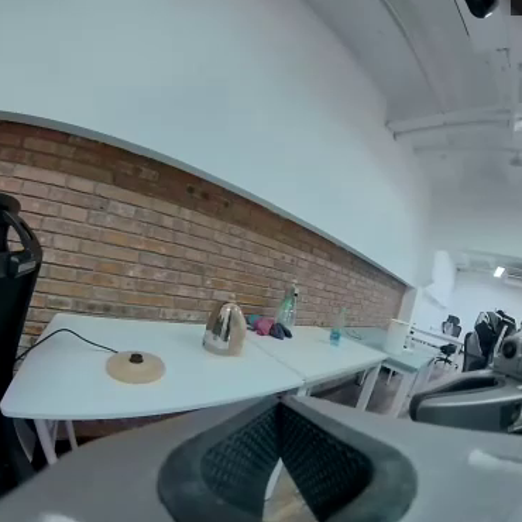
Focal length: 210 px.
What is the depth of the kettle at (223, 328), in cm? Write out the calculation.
Real span ≈ 15.3 cm
Endpoints: (206, 328), (246, 328)
Apparent span = 246 − 206 = 40 px
Depth = focal length × real span / apparent span = 210 × 15.3 / 40 = 80.3 cm
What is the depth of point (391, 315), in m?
2.97
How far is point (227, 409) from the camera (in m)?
0.09
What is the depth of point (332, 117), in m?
1.25
